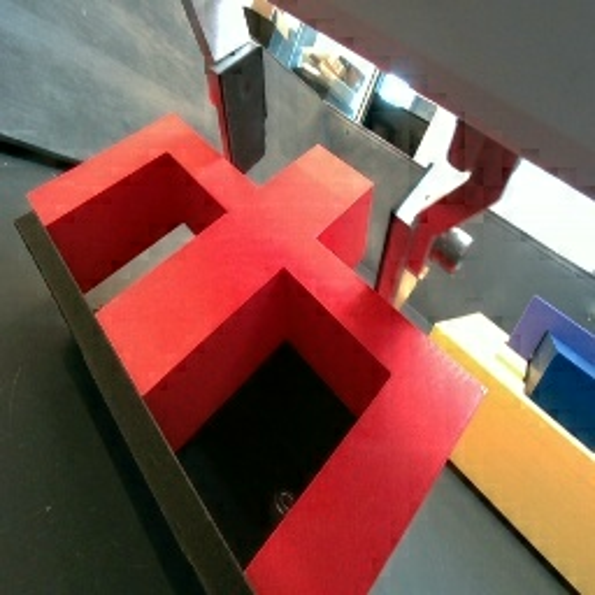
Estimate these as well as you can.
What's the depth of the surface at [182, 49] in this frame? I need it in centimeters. about 37.3 centimeters
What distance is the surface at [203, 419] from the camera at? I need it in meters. about 0.121 meters
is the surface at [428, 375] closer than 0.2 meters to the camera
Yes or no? yes
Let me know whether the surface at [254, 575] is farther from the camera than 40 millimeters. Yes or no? yes
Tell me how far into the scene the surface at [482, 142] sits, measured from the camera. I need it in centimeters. about 8.5 centimeters
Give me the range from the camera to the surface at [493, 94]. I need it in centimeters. about 6.1 centimeters
